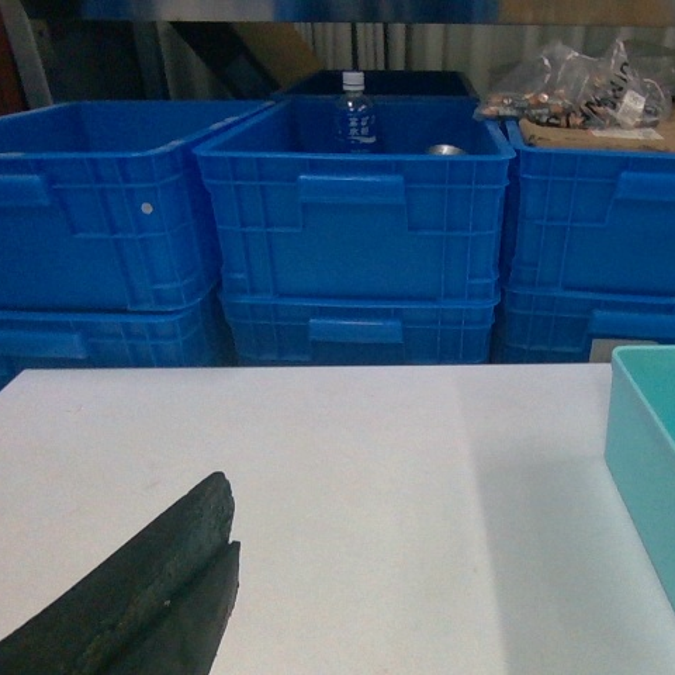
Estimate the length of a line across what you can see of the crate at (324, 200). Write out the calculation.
Real span ≈ 29.1 cm
Edge pixels: (213, 200), (502, 200)
Span in the image = 502 − 213 = 289 px
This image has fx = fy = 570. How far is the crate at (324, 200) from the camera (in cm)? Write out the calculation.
Distance from the camera = focal length × real span ÷ span in the image = 570 × 29.1 ÷ 289 = 57.4 cm
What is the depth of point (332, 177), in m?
0.543
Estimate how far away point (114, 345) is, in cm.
59.9
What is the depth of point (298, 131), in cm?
90.6
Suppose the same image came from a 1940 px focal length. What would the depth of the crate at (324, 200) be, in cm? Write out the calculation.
Distance from the camera = focal length × real span ÷ span in the image = 1940 × 29.1 ÷ 289 = 195.3 cm
